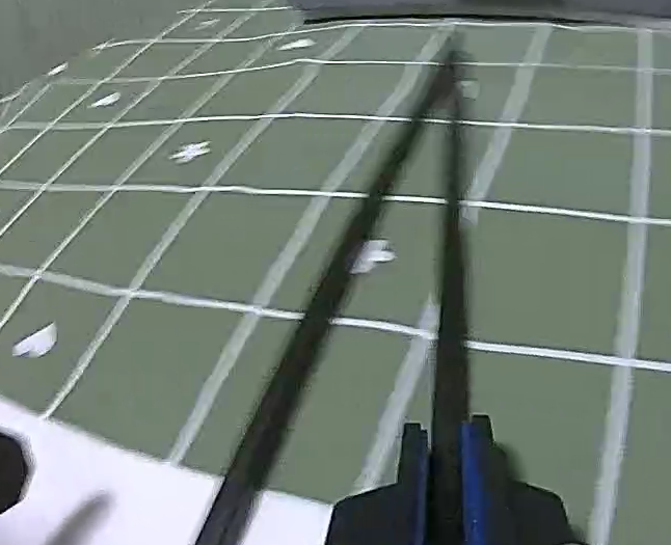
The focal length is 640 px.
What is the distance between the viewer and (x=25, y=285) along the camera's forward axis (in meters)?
0.215

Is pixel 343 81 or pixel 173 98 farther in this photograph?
pixel 173 98

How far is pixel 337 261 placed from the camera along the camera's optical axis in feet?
0.594

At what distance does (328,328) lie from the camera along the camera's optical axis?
0.534 ft

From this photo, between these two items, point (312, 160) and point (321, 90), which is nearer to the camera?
point (312, 160)

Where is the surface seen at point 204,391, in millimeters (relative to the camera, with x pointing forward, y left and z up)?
(158, 34, -30)

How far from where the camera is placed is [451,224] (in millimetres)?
181

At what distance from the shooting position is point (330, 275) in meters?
0.177

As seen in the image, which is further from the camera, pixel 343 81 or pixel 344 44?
pixel 344 44

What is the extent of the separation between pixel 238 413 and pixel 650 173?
139 millimetres

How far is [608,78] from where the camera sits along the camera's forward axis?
0.229 metres

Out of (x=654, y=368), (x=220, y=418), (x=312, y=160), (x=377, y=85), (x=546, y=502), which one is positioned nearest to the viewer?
(x=546, y=502)

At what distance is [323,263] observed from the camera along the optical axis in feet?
0.597

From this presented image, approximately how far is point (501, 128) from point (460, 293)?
0.082 metres

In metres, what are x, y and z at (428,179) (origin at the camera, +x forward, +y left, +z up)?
(0.200, -0.029, 0.030)

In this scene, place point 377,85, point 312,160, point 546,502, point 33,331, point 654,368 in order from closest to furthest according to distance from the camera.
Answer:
point 546,502, point 654,368, point 33,331, point 312,160, point 377,85

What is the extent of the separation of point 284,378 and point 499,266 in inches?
2.48

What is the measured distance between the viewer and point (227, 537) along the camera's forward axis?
12.5 centimetres

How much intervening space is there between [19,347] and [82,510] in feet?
0.242

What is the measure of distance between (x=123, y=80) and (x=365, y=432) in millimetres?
287

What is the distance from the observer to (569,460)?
0.120 m

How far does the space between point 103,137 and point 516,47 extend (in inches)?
7.80

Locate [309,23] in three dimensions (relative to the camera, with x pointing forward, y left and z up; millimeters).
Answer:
(346, 18, 142)
